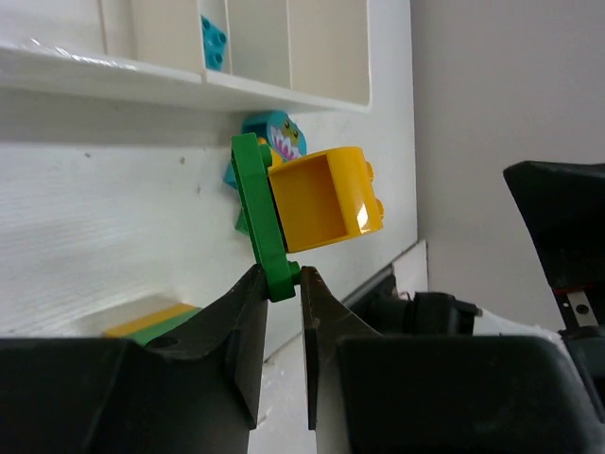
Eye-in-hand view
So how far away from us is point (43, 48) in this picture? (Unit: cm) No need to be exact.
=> 13 centimeters
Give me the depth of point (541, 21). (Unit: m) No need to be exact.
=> 0.61 meters
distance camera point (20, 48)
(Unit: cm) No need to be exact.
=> 12 centimeters
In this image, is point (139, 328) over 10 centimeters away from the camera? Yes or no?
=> Yes
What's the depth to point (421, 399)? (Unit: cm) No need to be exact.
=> 3 centimeters
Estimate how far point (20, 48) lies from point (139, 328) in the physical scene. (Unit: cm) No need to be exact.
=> 17 centimeters
